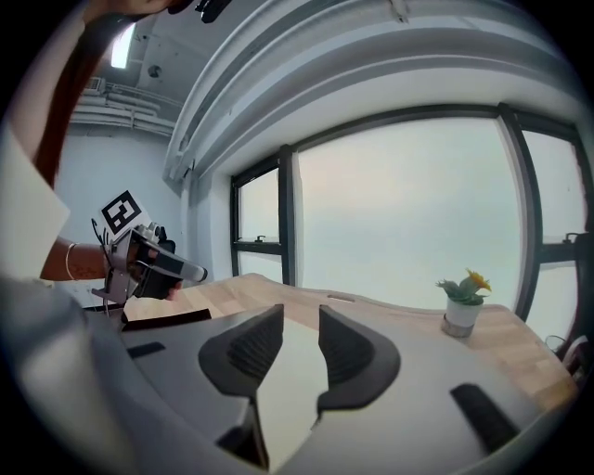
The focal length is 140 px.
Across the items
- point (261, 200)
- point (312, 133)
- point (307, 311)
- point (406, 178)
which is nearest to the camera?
point (307, 311)

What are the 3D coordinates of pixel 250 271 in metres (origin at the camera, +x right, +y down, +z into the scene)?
(-0.570, 0.418, 1.569)

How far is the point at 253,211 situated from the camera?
149.5 cm

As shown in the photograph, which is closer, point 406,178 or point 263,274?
point 406,178

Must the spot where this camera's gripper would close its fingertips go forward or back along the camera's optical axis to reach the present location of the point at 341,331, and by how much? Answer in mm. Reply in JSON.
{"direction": "back", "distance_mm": 31}

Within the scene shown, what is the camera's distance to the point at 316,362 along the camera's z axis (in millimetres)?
191

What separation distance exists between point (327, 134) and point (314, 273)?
1.07m

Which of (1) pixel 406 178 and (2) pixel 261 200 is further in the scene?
(2) pixel 261 200

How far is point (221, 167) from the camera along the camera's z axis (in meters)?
1.37

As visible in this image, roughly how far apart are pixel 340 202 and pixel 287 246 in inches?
20.62

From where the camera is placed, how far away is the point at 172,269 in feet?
0.48

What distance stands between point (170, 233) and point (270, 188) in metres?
1.84

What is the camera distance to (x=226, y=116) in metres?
0.90

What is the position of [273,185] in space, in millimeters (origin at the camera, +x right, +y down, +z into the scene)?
(-243, -486, 1284)

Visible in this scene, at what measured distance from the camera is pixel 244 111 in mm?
890

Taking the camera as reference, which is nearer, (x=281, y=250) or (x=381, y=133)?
(x=381, y=133)

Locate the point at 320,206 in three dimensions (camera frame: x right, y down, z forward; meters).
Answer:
(0.164, -0.221, 1.032)

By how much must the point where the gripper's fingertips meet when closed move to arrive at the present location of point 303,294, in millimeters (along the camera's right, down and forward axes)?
(30, 214, 502)

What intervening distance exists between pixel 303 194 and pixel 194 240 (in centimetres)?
181.7

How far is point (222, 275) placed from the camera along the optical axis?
157.4 centimetres

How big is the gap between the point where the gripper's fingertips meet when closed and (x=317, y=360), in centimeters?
19.0

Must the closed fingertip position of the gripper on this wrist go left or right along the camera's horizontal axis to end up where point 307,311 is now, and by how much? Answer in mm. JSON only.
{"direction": "right", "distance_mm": 39}

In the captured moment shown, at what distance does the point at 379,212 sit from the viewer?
781mm

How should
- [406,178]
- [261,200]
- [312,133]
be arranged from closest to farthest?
[406,178] < [312,133] < [261,200]

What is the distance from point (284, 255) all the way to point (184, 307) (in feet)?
2.59

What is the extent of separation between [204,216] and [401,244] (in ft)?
6.73

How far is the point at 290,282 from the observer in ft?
3.69
